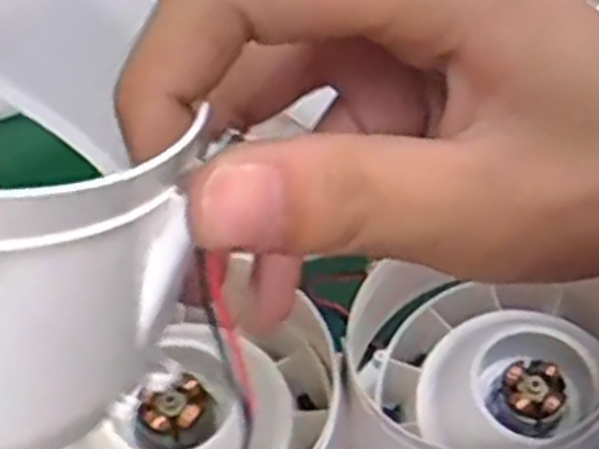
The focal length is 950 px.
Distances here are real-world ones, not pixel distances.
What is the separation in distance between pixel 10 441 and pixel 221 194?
0.049 metres

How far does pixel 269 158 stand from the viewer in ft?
0.487

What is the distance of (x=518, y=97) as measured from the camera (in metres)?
0.169

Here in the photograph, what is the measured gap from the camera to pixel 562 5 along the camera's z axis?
0.552 ft

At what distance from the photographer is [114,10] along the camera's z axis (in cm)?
20.3

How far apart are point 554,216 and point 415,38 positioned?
0.132 ft

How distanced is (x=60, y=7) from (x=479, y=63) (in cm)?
9.3

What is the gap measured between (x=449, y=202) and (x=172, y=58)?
0.170ft

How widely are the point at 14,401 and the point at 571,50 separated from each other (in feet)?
0.361

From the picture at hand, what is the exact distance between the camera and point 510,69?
0.168 meters

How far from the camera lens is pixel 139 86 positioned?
0.533 ft

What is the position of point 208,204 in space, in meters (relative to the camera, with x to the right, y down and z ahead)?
(-0.013, -0.003, 0.144)

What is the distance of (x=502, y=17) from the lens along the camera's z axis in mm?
166

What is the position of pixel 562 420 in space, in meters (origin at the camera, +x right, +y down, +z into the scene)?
(0.107, 0.080, 0.380)

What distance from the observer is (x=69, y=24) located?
0.209 meters

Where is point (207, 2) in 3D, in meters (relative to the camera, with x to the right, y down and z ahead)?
(-0.015, -0.036, 0.158)

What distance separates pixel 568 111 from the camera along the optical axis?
0.169 m
